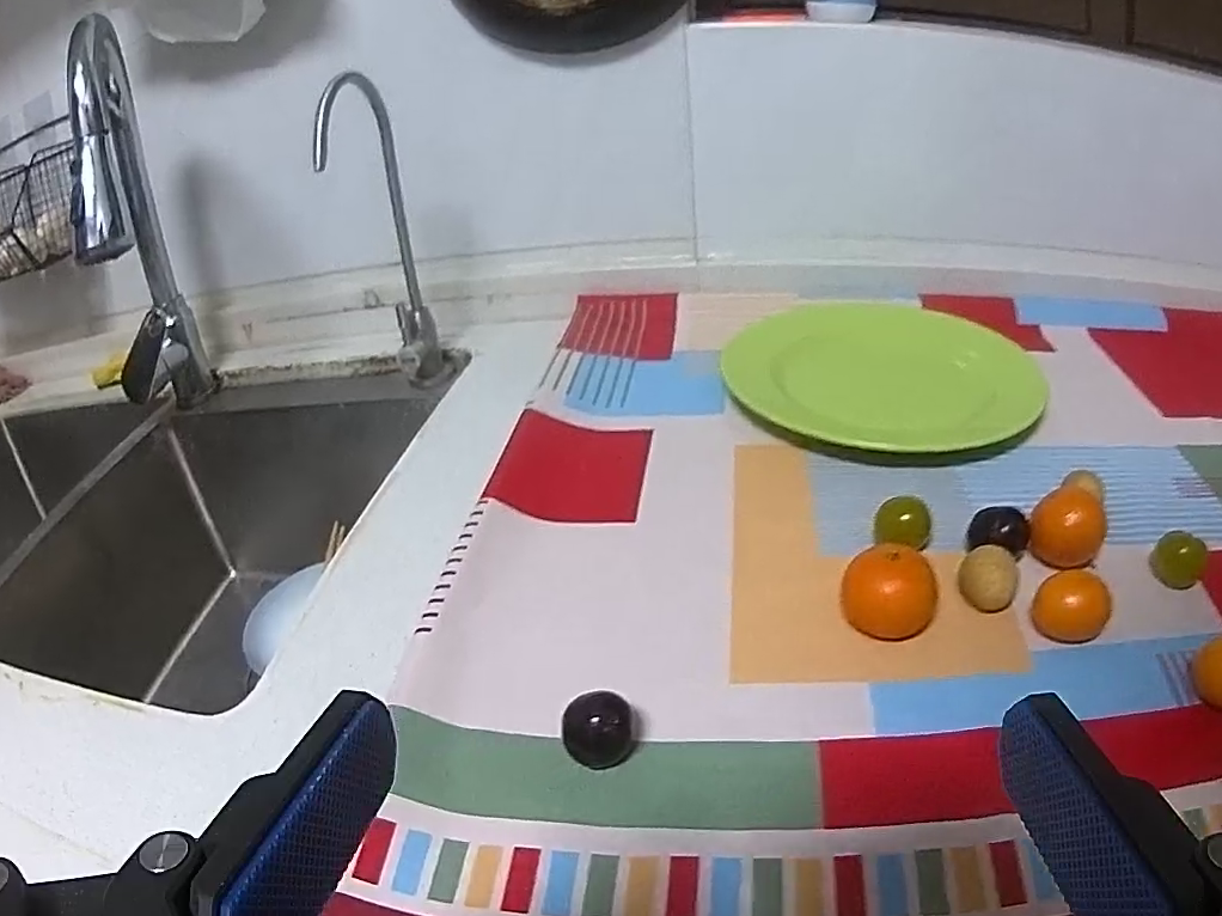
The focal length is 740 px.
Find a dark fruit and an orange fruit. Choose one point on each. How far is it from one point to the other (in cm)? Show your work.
Dark fruit: pixel (596, 726), depth ≈ 24.3 cm
Orange fruit: pixel (887, 592), depth ≈ 28.5 cm
Difference in the image plane ≈ 11.8 cm
Depth difference = 28.5 − 24.3 = 4.2 cm
Total distance = √(difference in the image plane² + depth difference²) = √(11.8² + 4.2²) = 12.5 cm
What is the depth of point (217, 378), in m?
0.608
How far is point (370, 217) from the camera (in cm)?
59.2
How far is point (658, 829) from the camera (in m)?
0.230
